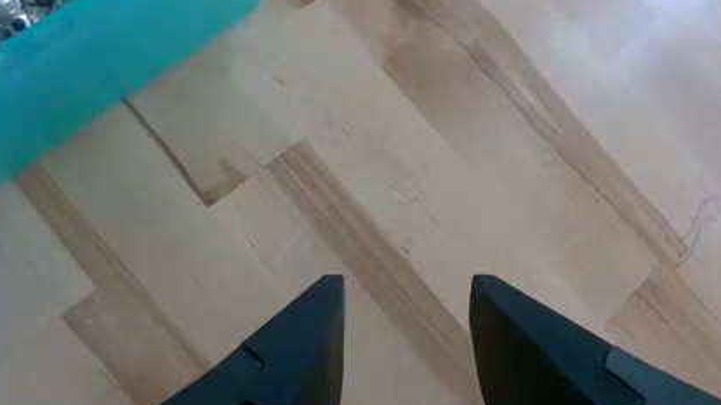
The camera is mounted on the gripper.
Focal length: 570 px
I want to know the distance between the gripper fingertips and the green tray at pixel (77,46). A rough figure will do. The gap between the jaw tips and the green tray at pixel (77,46) is about 115 mm.
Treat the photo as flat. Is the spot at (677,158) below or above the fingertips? The spot at (677,158) appears above the fingertips in the photo.
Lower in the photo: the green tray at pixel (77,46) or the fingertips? The fingertips are lower in the photo.
